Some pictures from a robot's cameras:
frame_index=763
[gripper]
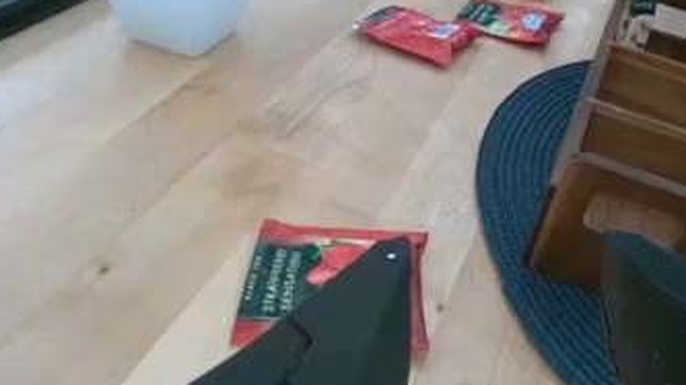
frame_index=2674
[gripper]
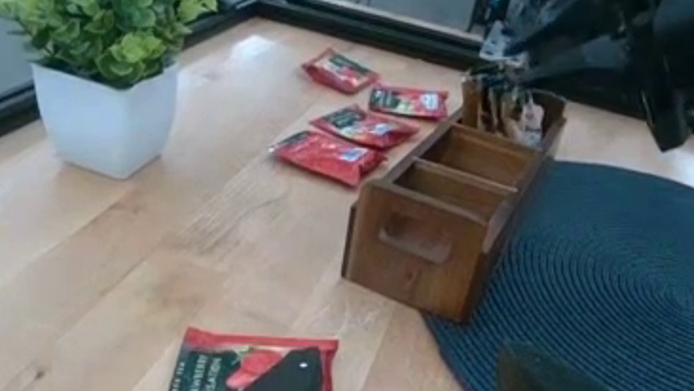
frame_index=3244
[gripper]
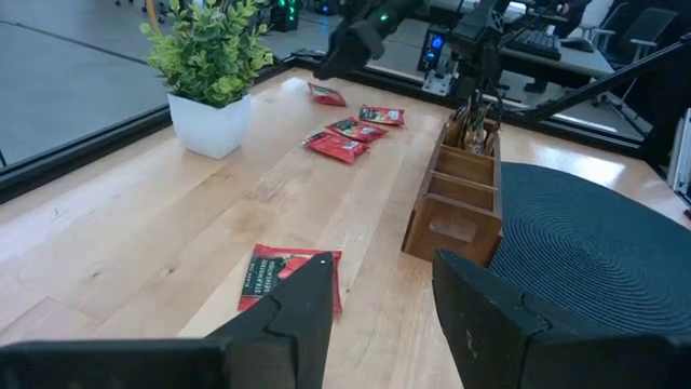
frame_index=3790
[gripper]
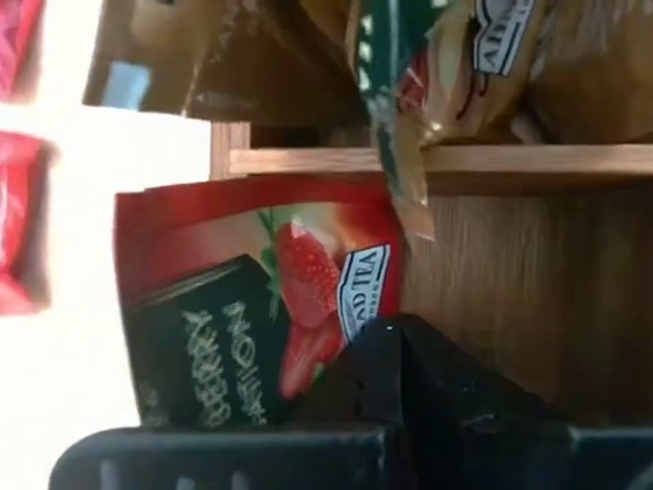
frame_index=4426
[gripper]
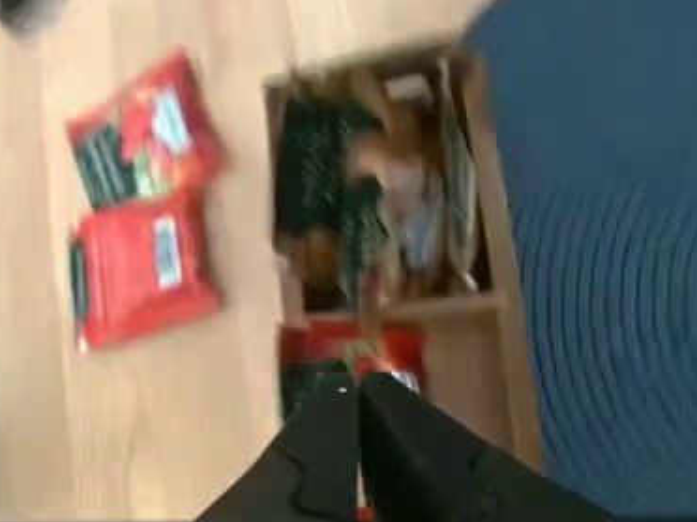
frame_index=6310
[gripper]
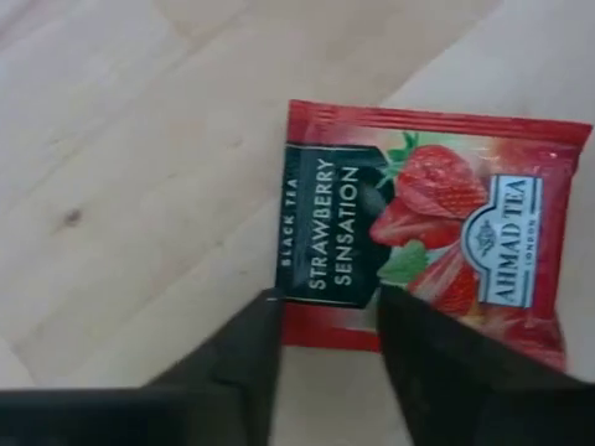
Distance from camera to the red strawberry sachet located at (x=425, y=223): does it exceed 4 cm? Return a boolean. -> true
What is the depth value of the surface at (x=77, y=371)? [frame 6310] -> 9.4 cm
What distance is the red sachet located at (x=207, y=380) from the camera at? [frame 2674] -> 27.5 cm
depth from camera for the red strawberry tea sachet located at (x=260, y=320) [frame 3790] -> 8.1 cm
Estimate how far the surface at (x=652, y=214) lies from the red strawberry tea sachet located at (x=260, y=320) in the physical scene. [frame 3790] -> 7.7 cm
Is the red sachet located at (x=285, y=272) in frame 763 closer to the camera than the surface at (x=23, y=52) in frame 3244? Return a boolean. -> true
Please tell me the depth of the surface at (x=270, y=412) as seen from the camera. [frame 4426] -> 25.3 cm
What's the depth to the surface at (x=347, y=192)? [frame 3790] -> 9.4 cm
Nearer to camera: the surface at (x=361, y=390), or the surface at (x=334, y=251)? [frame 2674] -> the surface at (x=361, y=390)
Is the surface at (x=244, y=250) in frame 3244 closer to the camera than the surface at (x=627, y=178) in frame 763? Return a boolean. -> false
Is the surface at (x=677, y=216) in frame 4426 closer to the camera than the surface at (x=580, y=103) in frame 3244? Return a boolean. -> true
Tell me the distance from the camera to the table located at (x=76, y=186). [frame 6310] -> 9.3 cm
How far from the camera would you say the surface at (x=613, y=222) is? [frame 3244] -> 43.5 cm
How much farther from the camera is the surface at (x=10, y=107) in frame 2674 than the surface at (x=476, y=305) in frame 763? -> 15.8 cm
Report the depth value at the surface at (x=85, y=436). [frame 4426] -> 27.0 cm
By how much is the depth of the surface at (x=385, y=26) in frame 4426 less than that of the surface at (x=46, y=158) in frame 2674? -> 15.8 cm
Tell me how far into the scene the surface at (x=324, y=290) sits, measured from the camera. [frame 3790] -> 9.1 cm
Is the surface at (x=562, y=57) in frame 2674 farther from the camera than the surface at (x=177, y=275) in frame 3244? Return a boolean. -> true
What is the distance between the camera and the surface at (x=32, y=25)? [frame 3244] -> 320.6 cm
